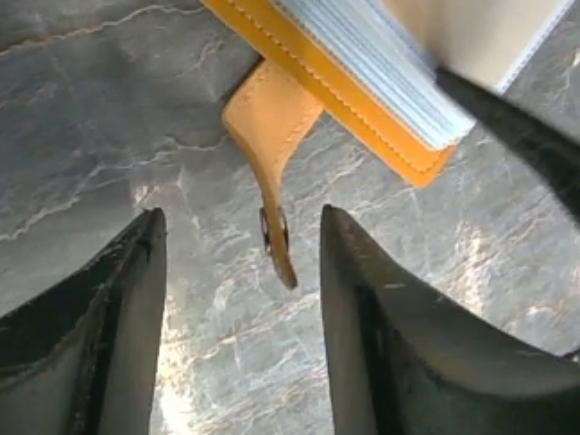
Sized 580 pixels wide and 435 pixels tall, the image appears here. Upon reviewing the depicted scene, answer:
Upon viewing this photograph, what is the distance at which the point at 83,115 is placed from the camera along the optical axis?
0.139 m

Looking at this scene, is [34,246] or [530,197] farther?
[530,197]

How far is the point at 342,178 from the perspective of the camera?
183mm

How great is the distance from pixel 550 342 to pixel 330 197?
0.444ft

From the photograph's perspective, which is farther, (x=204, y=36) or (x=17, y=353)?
(x=204, y=36)

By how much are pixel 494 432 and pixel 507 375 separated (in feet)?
0.070

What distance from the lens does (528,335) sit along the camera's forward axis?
0.264 metres

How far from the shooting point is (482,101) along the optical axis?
15.1cm

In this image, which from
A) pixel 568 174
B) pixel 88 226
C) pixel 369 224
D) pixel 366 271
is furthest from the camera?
pixel 369 224

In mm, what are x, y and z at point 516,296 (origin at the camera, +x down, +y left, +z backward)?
(26, -77, -249)

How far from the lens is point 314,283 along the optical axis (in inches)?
7.68

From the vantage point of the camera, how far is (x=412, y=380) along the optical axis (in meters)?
0.070

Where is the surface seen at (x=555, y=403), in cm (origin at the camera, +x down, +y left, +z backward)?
(1.1, -1.6, -4.5)

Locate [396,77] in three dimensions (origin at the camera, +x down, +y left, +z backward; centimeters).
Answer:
(-3.4, -2.5, -16.7)

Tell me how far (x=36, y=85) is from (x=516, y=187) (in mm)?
151

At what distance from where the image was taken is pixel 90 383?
7.9 centimetres

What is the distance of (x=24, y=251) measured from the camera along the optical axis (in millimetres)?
146

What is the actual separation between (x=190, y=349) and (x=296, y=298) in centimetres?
3.2

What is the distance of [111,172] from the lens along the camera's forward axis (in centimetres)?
14.8

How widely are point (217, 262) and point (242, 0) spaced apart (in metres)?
0.065

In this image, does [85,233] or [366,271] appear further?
[85,233]

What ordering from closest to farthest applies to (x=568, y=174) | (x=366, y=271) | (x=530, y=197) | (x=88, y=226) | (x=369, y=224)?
(x=366, y=271) < (x=568, y=174) < (x=88, y=226) < (x=369, y=224) < (x=530, y=197)

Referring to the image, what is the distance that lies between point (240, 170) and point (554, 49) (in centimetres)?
10.4
